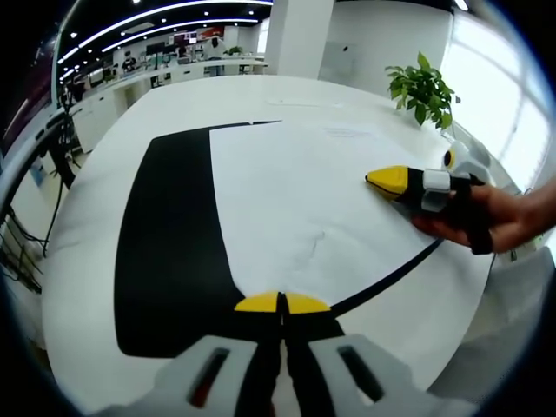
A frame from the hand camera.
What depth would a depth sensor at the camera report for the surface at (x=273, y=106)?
0.394 meters.
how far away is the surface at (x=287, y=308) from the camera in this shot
0.093 meters.
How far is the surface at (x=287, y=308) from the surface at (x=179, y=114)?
0.435 meters.
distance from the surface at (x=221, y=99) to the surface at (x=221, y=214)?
0.407 meters.
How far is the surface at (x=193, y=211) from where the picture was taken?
0.163 meters.
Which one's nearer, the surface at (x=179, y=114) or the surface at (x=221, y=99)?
The surface at (x=179, y=114).
